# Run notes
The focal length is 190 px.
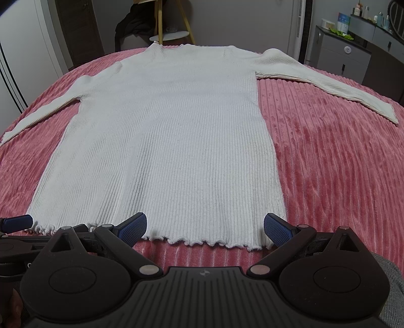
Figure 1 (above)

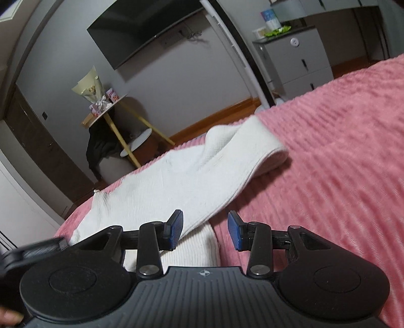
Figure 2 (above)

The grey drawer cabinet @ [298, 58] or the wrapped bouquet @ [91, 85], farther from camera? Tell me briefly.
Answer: I'd go with the wrapped bouquet.
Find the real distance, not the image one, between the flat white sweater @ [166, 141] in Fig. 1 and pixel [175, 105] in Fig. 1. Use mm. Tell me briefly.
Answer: Estimated: 85 mm.
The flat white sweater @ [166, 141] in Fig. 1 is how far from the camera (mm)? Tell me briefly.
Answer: It's roughly 252 mm from the lens.
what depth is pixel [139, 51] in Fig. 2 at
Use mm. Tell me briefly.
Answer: Close to 1386 mm.
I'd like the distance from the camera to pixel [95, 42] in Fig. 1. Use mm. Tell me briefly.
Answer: The camera is 1938 mm from pixel [95, 42] in Fig. 1.
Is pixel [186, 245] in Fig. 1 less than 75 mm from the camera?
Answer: No.
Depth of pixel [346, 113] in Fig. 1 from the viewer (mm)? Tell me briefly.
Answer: Estimated at 260 mm.
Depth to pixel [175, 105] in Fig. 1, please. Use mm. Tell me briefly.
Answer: The depth is 302 mm.
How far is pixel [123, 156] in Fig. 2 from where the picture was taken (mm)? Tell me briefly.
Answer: 1630 mm.
